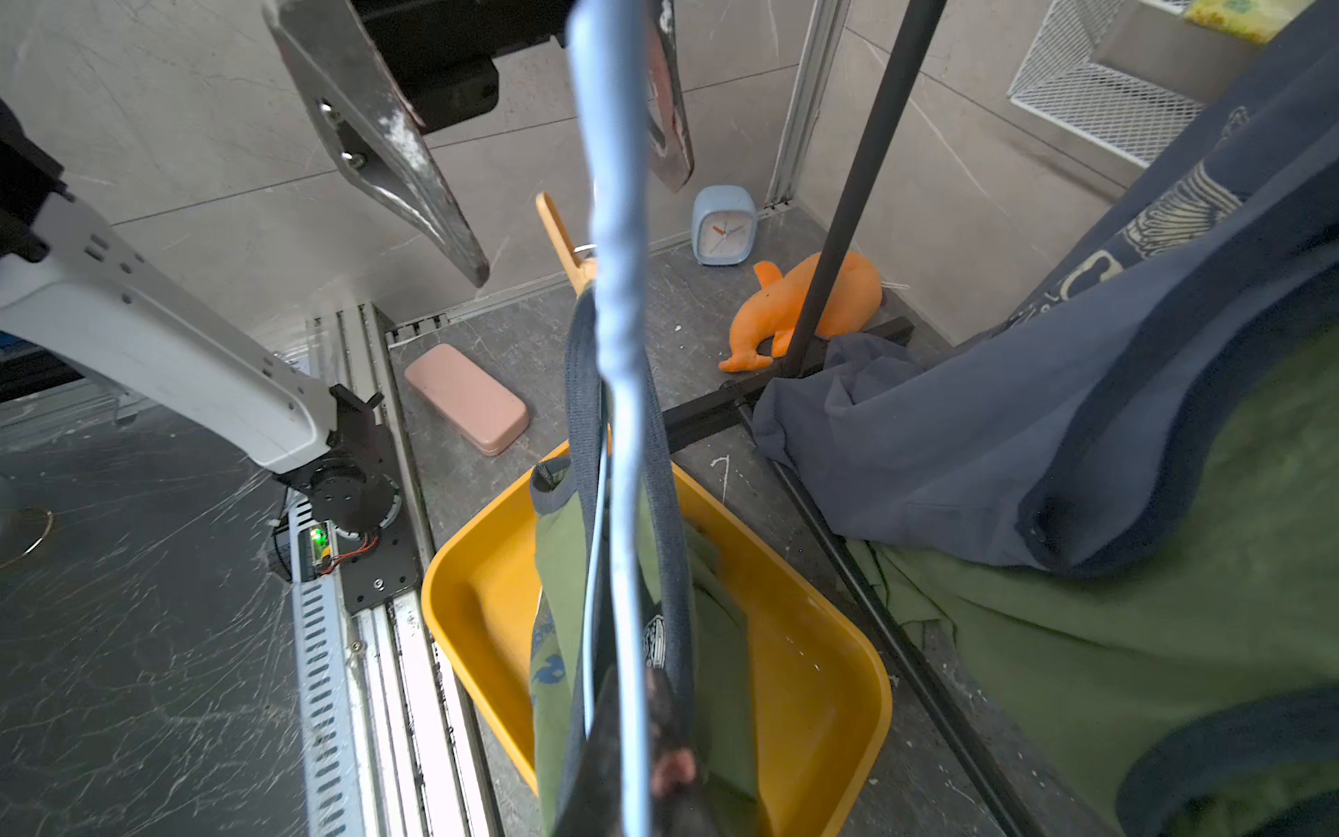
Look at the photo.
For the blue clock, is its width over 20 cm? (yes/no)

no

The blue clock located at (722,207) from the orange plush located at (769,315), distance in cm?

17.3 cm

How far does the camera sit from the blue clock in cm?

66.4 cm

